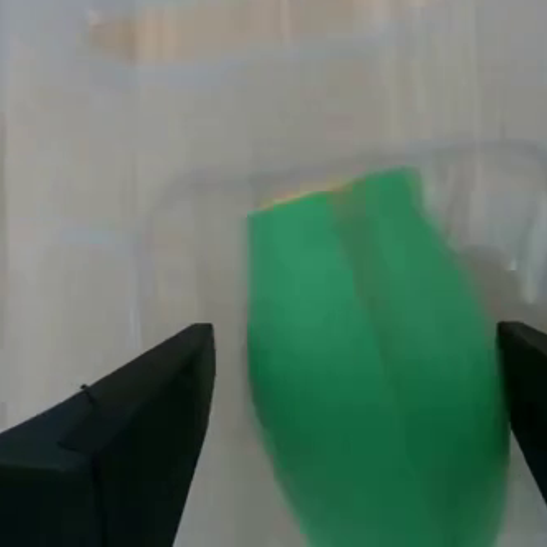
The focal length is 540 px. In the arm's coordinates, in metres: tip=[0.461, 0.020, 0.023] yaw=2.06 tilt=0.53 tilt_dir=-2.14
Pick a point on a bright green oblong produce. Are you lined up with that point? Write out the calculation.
Bright green oblong produce: pixel (374, 379)
Going straight down, the gripper lands at: (354, 342)
Error right in the image ~ 0.006 m
Error up in the image ~ -0.006 m
Image right, in the arm's axes = (cos(yaw), sin(yaw)) = (cos(2.06), sin(2.06)) = (-0.470, 0.883)
Image up, in the arm's axes = (-sin(yaw), cos(yaw)) = (-0.883, -0.470)
Move = error right * image right + error up * image up = 0.006 * (-0.470, 0.883) + (-0.006) * (-0.883, -0.470) = (0.002, 0.008) m
Target = tip + move = (0.461, 0.020) + (0.002, 0.008) = (0.463, 0.028) m
Distance to move = sqrt(0.002**2 + 0.008**2) = 0.008 m
Lined up (within 0.02 m)? 0.008 < 0.02, so yes
